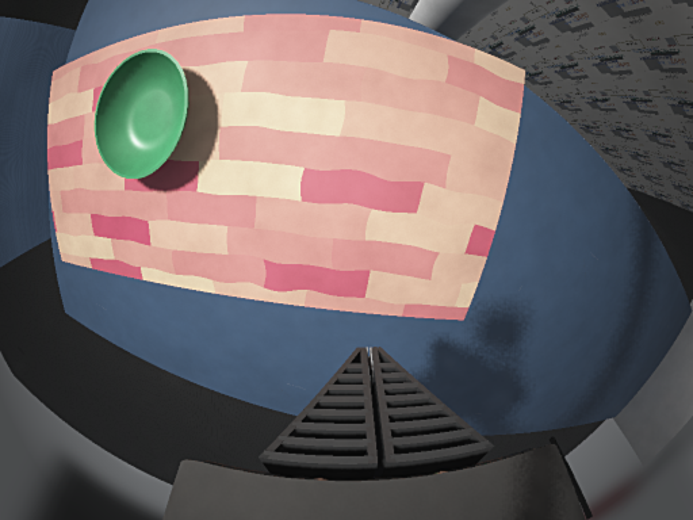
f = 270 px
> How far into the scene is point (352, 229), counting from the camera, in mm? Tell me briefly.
Point (352, 229) sits about 250 mm away.
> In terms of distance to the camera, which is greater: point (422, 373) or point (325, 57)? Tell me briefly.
I'd go with point (422, 373).
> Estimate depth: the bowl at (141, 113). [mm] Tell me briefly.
Roughly 190 mm.
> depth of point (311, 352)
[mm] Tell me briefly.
About 312 mm.
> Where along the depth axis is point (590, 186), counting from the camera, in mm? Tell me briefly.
Point (590, 186) sits about 229 mm away.
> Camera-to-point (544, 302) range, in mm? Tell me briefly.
The depth is 294 mm.
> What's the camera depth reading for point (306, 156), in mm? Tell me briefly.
Depth: 223 mm.
